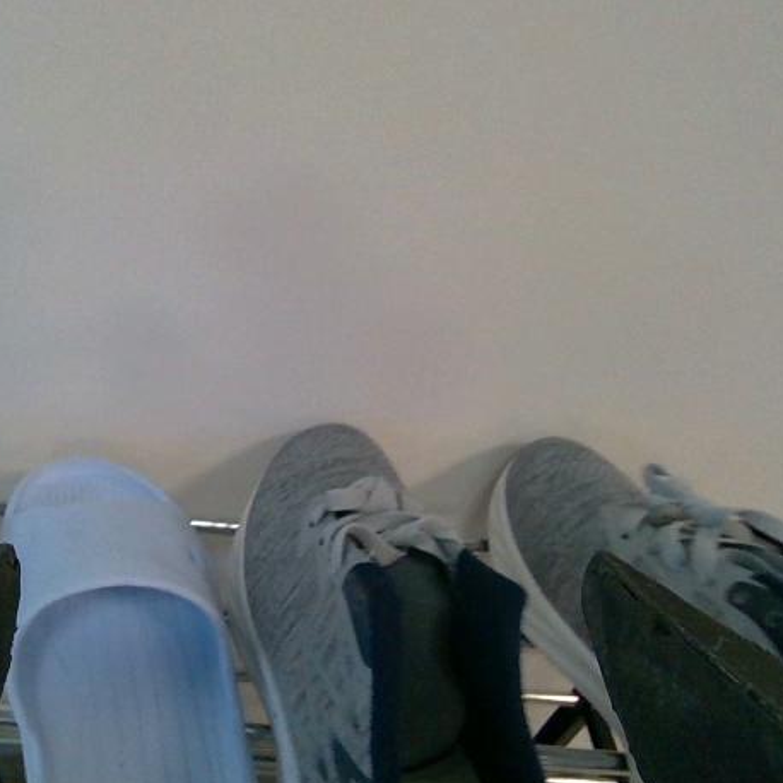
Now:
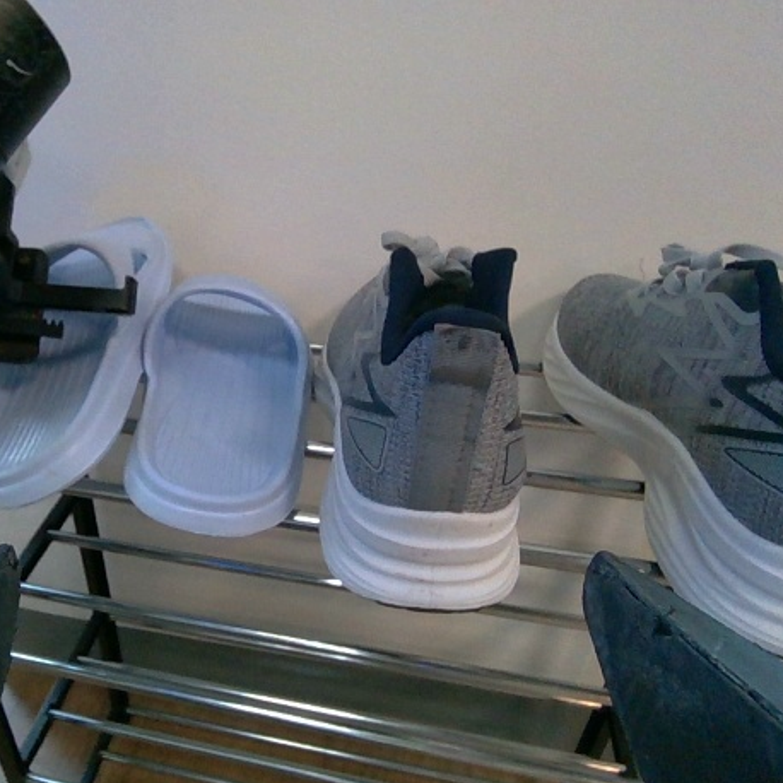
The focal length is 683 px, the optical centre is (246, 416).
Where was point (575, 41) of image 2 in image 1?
[337, 176]
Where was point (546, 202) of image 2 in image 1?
[315, 340]
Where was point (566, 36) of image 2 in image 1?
[327, 169]
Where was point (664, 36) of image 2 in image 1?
[434, 178]
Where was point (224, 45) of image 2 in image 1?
out of view
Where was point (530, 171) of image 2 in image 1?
[296, 309]
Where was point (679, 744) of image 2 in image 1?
on the gripper
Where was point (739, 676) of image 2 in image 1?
on the gripper
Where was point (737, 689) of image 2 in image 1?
on the gripper
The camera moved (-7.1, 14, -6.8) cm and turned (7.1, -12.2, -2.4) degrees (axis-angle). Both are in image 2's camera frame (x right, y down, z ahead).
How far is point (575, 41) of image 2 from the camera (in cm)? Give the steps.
Match in image 1: (337, 176)
Lens distortion: small
Corrected for the turn = (337, 176) rotated by (-7.1, 12.2, 2.4) degrees = (494, 265)
Shift in y = 265 - 41 = 224 px
Pixels from centre = 265 - 416 = -151 px
Depth = (focal length × move down - pixels from centre × move ahead) / shift = (683 × 14 - (-151) × (-6.8)) / 224 = (9562 - 1026.8) / 224 = 8535.2 / 224 = 38.1 cm
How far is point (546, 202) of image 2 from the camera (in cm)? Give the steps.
Match in image 1: (315, 340)
Lens distortion: small
Corrected for the turn = (315, 340) rotated by (-7.1, 12.2, 2.4) degrees = (468, 430)
Shift in y = 430 - 202 = 228 px
Pixels from centre = 430 - 416 = 14 px
Depth = (focal length × move down - pixels from centre × move ahead) / shift = (683 × 14 - 14 × (-6.8)) / 228 = (9562 - (-95.2)) / 228 = 9657.2 / 228 = 42.4 cm
